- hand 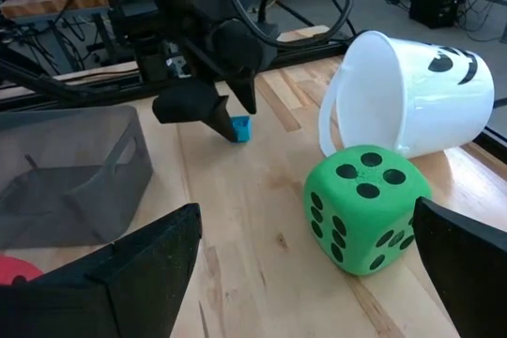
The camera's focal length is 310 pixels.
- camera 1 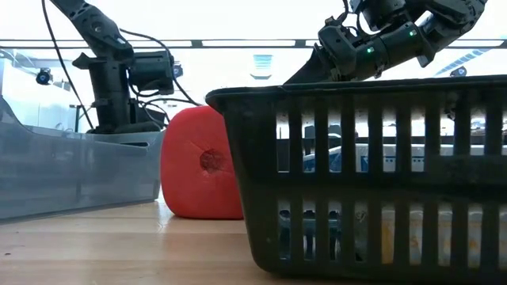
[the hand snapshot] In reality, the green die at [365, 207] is 10 cm wide.
